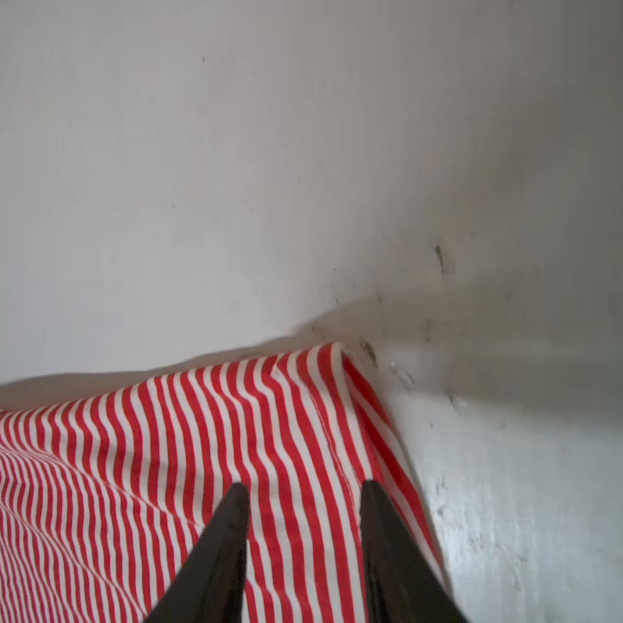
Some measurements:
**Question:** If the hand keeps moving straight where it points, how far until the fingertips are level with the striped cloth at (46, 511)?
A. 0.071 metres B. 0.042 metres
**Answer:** A

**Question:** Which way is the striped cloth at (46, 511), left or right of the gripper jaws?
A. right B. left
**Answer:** B

